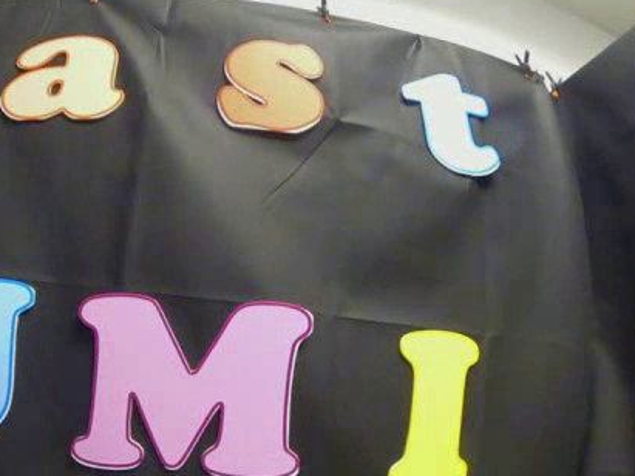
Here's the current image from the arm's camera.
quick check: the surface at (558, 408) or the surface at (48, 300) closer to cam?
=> The surface at (48, 300)
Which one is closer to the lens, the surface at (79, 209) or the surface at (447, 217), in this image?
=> The surface at (79, 209)
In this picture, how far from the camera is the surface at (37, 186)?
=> 0.736 meters
